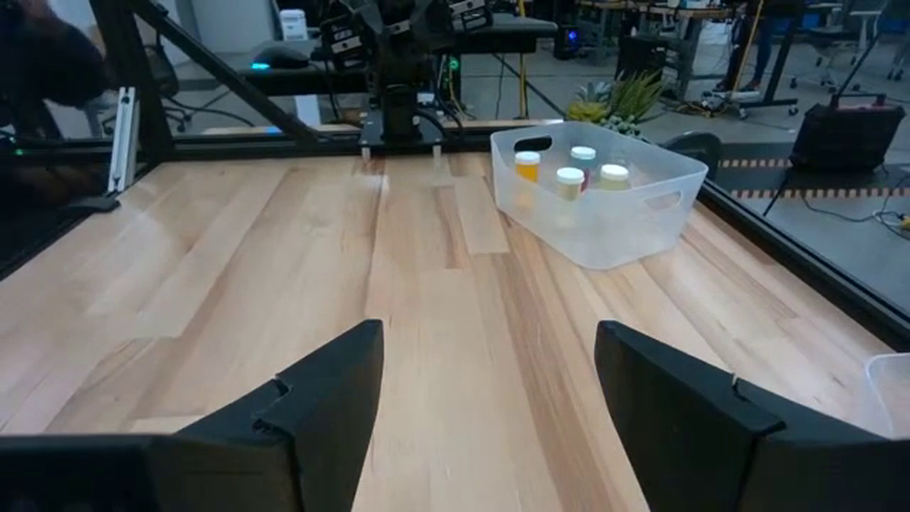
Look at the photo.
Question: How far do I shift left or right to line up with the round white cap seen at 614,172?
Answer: 15.0 centimeters to the right.

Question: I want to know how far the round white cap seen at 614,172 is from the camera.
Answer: Approximately 45.6 centimeters.

